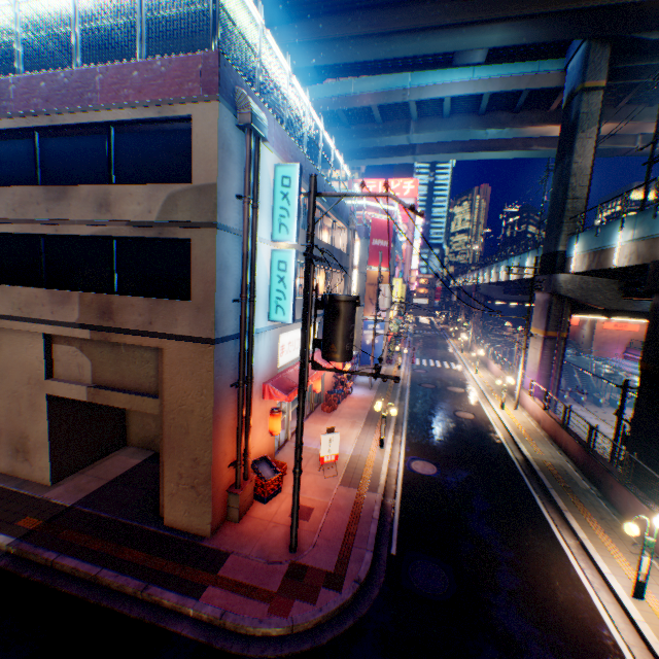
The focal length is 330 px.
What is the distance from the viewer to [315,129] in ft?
119

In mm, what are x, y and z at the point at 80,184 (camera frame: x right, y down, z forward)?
(-7122, -4144, 9438)

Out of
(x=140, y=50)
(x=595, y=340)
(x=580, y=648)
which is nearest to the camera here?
(x=580, y=648)

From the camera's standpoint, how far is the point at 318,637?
7172 millimetres

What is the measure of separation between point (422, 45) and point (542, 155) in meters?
21.8

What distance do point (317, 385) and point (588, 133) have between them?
25066 millimetres

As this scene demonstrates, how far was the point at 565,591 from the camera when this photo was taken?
8719mm

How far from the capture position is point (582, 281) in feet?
75.0

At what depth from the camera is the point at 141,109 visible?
28.0 feet

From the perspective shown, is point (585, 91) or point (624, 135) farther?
point (624, 135)

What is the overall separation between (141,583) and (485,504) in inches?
438

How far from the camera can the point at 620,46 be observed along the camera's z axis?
21688 millimetres

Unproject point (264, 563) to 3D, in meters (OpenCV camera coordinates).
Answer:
(-1.73, 6.20, 8.73)

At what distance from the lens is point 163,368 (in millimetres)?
9625

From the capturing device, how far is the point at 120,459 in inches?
518

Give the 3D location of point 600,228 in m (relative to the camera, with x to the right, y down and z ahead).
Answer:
(15.79, -5.90, 19.17)

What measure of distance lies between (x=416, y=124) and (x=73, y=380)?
36.1 m

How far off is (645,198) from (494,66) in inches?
757

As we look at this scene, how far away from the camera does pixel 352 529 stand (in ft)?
33.3

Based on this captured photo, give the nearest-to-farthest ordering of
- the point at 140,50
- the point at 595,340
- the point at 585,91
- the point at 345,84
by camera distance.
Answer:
the point at 140,50 → the point at 585,91 → the point at 345,84 → the point at 595,340

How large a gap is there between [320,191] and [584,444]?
17109 millimetres

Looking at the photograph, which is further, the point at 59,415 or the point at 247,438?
the point at 59,415

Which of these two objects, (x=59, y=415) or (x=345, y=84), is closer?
(x=59, y=415)
